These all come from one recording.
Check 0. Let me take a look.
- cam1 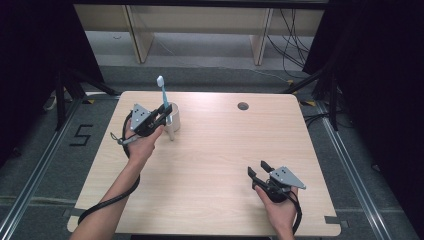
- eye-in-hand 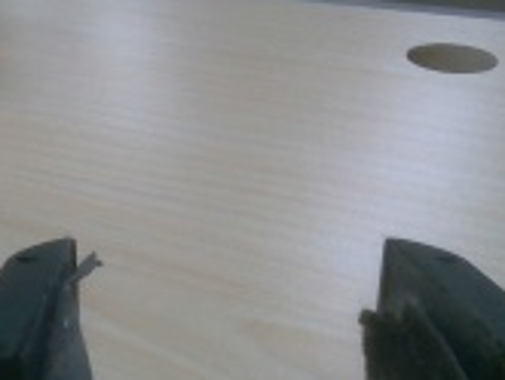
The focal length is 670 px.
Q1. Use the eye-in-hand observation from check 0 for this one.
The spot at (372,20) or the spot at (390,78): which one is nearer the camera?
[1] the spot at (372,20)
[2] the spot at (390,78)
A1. [2] the spot at (390,78)

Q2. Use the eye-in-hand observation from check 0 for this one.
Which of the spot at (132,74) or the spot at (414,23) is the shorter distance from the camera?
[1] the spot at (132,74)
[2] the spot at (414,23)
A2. [1] the spot at (132,74)

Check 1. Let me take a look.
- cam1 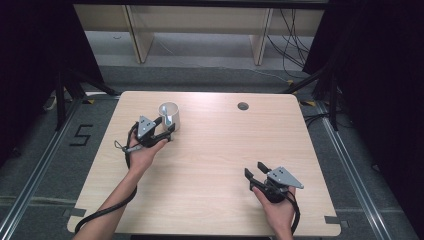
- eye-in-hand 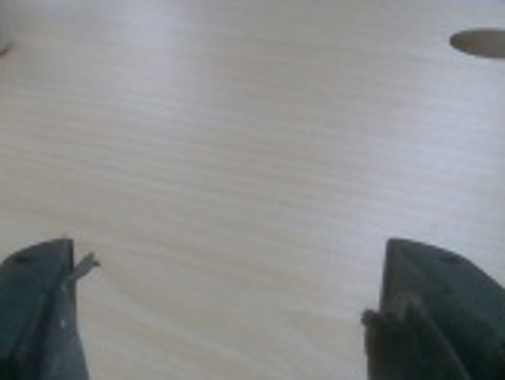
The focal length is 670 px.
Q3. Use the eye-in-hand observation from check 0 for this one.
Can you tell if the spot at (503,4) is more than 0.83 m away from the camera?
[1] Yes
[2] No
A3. [1] Yes

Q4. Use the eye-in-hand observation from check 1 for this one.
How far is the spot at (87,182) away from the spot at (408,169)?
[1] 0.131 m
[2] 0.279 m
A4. [1] 0.131 m

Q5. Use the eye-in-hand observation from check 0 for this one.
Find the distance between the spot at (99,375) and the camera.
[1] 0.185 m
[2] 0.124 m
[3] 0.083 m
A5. [1] 0.185 m

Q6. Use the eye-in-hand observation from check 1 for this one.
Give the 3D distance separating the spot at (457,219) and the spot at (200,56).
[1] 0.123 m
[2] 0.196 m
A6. [2] 0.196 m

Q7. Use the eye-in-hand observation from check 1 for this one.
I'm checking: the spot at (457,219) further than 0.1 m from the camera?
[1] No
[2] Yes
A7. [2] Yes

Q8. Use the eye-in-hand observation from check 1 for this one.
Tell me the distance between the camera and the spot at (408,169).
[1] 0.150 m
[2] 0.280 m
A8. [2] 0.280 m

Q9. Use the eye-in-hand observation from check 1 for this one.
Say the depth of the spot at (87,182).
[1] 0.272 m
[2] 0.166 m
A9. [1] 0.272 m

